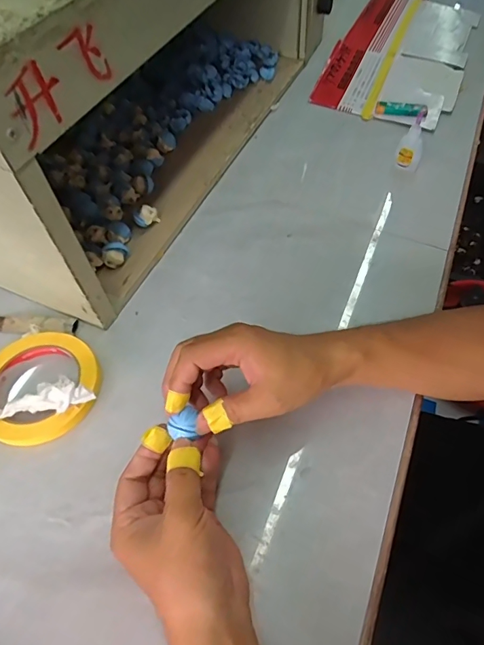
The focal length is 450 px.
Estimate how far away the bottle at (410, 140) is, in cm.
61.6
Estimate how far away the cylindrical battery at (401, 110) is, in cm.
70.5
